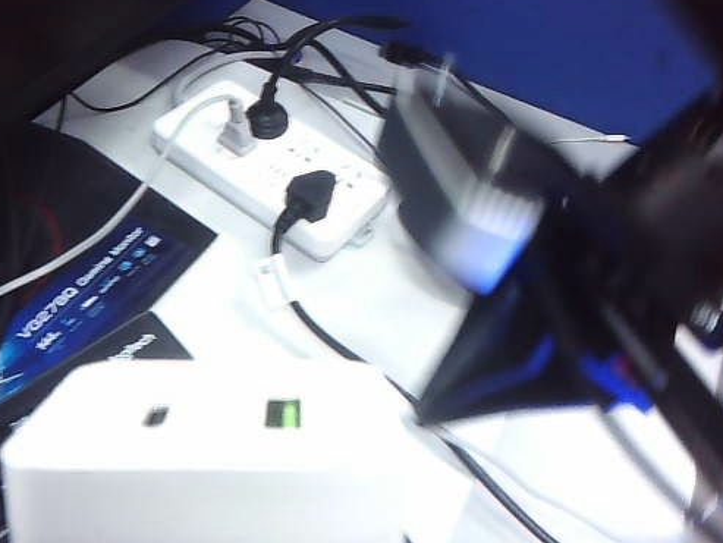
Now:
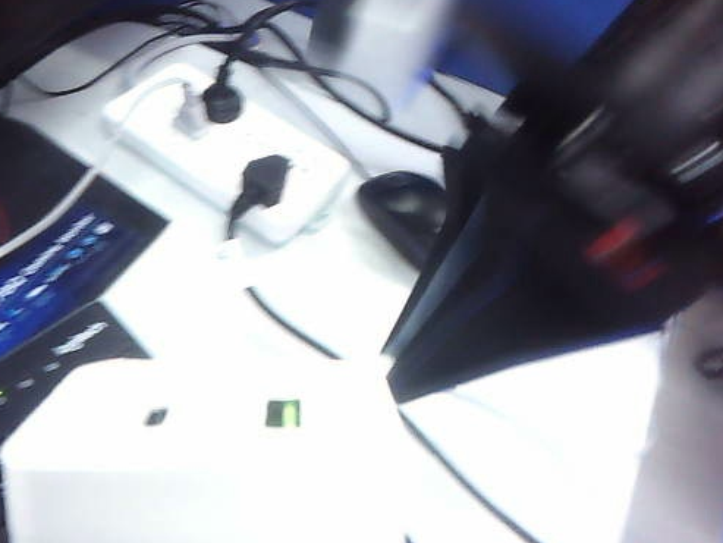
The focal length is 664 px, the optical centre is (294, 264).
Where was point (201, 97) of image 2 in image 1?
[247, 114]
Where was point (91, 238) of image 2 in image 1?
[141, 251]
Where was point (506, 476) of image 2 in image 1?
[553, 496]
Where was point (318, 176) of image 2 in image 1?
[363, 192]
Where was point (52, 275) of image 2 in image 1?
[102, 286]
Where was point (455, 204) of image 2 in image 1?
moved
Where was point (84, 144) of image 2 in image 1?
[134, 159]
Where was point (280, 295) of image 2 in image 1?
[324, 309]
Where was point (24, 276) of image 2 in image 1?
[76, 288]
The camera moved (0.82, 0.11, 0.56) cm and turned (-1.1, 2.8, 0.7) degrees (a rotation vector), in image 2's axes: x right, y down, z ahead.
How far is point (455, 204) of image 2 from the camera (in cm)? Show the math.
In image 1: it moved, so can't triangulate
Estimated depth ≈ 21.3 cm
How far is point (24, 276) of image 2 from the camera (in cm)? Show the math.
In image 1: (76, 288)
Lens distortion: small
Without the rotation = (76, 288) rotated by (1.1, -2.8, -0.7) degrees = (40, 278)
Disparity in x = 40 - 24 = 16 px
Pixels from centre = 40 - 294 = -254 px
Depth = (focal length * move right - pixels from centre * move ahead) / disparity = (664 * 0.82 - (-254) * 0.56) / 16 = (544.48 - (-142.24)) / 16 = 686.72 / 16 = 42.9 cm
